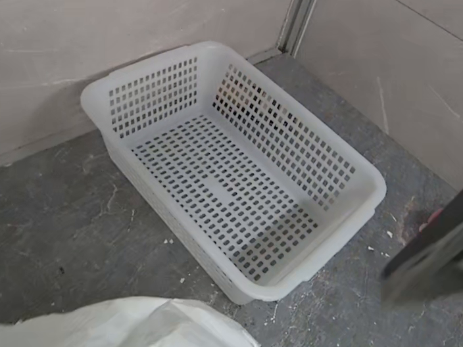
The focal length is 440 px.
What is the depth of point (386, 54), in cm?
83.1
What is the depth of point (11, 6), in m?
0.52
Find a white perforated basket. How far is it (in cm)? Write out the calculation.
Position in the image: (258, 185)
Endpoints: (148, 58), (327, 260)
Span in the image = √((327 - 148)² + (260 - 58)²) = 270 px
Physical span ≈ 36.6 cm
Depth = focal length · physical span / span in the image = 440 · 36.6 / 270 = 59.6 cm
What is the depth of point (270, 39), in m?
0.97
